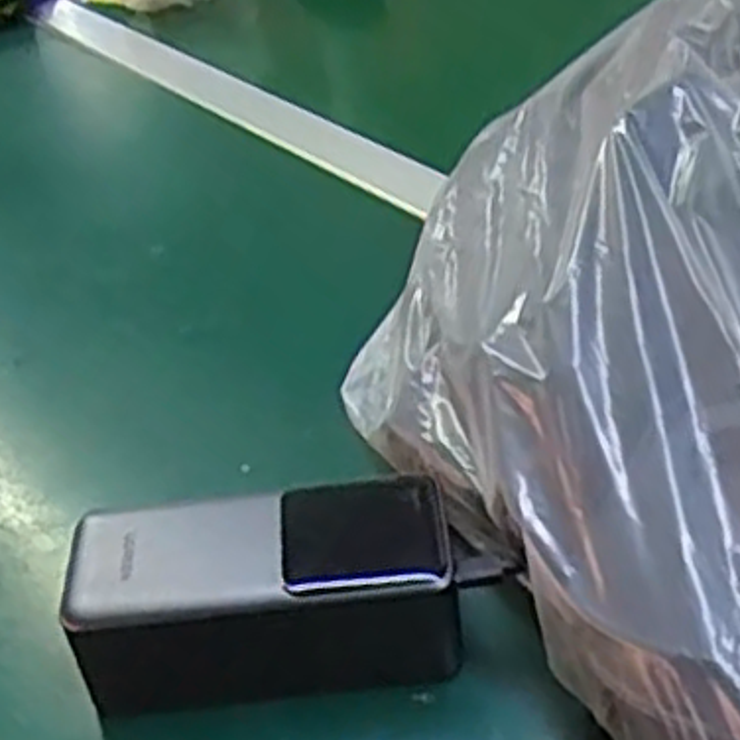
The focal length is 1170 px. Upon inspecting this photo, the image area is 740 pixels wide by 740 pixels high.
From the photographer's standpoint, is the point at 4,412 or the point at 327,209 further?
the point at 327,209

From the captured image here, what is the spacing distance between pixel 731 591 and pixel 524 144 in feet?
0.826

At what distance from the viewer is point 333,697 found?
16.09 inches

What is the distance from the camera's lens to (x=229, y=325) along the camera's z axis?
1.913ft

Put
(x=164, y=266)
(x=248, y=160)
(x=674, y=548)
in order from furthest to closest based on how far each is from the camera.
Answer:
(x=248, y=160) → (x=164, y=266) → (x=674, y=548)

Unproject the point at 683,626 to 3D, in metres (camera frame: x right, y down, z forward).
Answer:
(0.090, 0.073, 0.339)

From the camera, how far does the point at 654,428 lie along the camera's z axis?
37.3 centimetres

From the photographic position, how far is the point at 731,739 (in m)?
0.326

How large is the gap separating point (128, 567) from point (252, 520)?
0.045 meters

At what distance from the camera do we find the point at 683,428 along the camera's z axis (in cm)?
37.0

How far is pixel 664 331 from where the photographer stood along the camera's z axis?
38.6 centimetres

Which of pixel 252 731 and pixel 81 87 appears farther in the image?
pixel 81 87

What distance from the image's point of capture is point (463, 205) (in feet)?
1.772

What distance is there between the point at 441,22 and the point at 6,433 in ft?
2.266

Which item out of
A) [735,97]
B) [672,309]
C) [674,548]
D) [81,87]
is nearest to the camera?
[674,548]

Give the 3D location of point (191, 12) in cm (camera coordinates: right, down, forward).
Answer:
(-14.7, -29.4, 94.8)

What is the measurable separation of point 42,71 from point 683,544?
0.720 metres

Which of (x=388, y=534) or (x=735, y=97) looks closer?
(x=388, y=534)

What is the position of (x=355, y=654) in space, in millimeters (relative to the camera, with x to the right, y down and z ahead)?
(-5, 97, 403)

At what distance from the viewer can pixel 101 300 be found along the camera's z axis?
605 millimetres

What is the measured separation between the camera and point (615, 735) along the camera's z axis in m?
0.355

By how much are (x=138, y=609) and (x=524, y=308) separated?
0.172 meters

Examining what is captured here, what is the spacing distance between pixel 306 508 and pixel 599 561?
0.107 m
